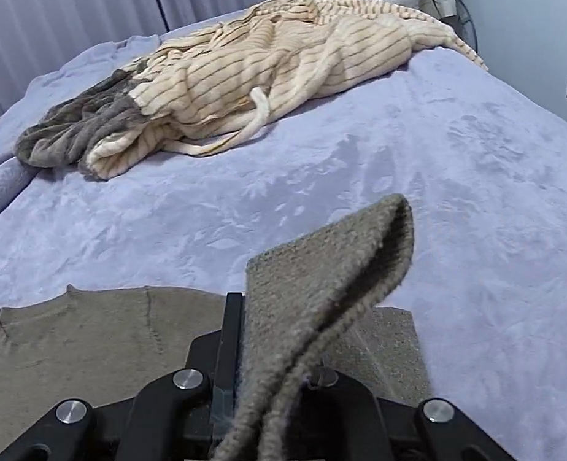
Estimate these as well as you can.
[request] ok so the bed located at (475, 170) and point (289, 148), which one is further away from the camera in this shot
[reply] point (289, 148)
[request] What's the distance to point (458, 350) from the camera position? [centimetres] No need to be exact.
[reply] 26 cm
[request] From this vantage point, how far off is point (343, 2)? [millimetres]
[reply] 803 mm
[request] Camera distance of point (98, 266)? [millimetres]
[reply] 407 mm
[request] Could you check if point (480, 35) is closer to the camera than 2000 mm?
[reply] yes
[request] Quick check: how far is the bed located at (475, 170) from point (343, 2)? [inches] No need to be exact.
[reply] 26 in
